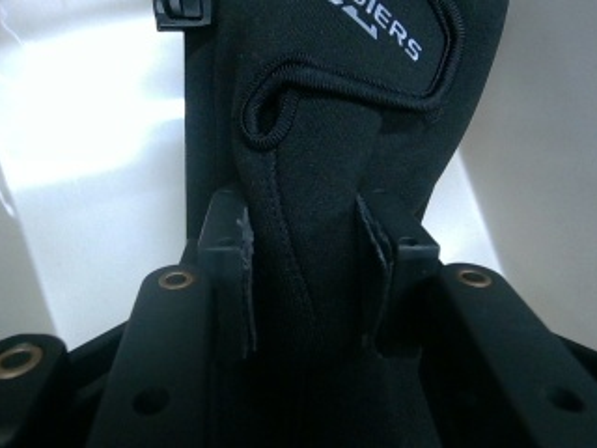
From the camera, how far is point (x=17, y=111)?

Looks like 14.6 centimetres.

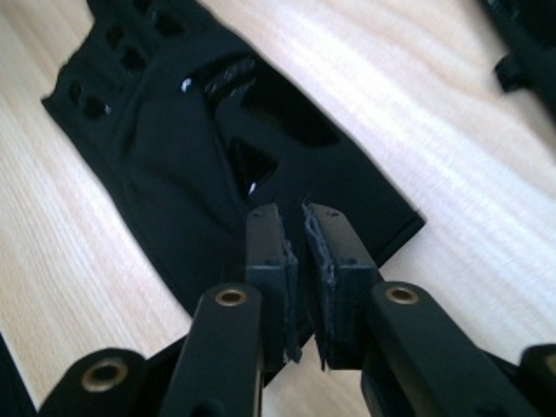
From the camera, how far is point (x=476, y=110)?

Looks like 16.7 centimetres.

